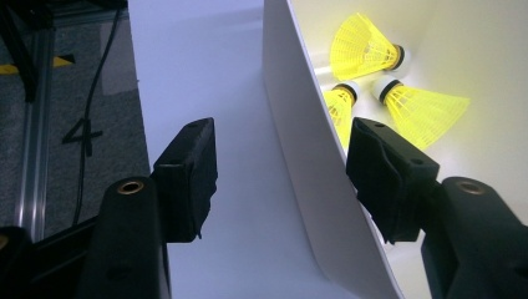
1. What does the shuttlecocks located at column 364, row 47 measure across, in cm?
about 6.2 centimetres
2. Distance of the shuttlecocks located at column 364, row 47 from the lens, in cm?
about 25.5 centimetres
